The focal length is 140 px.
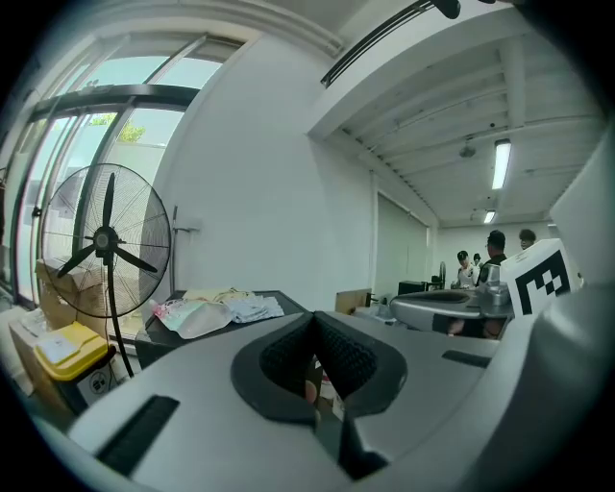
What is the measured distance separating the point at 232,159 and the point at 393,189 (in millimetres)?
2536

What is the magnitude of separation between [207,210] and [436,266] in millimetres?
5907

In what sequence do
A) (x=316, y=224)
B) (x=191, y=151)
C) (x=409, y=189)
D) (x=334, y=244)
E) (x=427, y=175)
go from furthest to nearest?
(x=409, y=189) → (x=427, y=175) → (x=334, y=244) → (x=316, y=224) → (x=191, y=151)

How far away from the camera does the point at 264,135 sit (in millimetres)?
1059

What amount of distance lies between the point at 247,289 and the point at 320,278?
2.264ft

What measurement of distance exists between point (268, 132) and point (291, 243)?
3.353 ft

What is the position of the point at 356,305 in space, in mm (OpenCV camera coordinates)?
(552, 744, 1644)

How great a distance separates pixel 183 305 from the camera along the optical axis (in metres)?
0.324

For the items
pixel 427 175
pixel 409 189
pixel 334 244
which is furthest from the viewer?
pixel 409 189

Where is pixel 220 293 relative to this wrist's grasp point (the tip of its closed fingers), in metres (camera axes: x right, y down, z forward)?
(-0.392, 0.159, 0.436)

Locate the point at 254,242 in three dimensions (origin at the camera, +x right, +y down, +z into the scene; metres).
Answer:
(-0.423, -0.010, 1.049)

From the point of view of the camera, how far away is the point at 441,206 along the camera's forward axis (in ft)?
10.249

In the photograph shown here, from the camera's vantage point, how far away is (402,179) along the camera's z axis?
7.660 ft

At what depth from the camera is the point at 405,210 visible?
2.931m

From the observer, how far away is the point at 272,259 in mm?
1132

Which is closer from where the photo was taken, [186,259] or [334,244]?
[186,259]

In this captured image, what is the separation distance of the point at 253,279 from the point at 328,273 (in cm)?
74.2

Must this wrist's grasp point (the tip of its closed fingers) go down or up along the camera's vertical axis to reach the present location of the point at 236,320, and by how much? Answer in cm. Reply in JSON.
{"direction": "down", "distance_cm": 19.7}

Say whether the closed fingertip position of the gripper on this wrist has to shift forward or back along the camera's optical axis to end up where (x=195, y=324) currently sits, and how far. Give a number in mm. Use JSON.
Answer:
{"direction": "forward", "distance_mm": 182}

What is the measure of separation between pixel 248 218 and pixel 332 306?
3.947ft

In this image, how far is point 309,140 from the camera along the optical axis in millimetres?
1318

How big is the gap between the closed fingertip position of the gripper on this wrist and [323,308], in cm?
145.9

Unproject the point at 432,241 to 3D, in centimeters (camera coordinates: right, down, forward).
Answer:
(410.9, -7.5, 403.8)

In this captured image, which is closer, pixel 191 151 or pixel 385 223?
pixel 191 151

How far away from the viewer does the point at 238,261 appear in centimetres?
98.6

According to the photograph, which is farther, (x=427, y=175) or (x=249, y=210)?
(x=427, y=175)

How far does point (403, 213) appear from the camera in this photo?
2.861 meters
